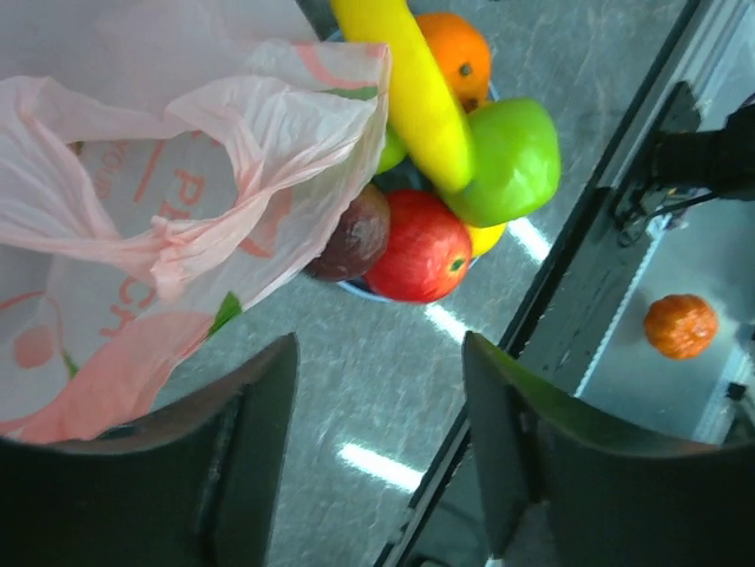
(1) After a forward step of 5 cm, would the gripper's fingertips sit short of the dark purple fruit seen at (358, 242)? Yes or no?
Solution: yes
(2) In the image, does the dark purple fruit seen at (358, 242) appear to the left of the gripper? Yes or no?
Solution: yes
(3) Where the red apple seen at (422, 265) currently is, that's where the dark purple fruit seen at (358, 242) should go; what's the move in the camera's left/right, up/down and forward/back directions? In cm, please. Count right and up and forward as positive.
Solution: (+3.9, -1.1, +3.4)
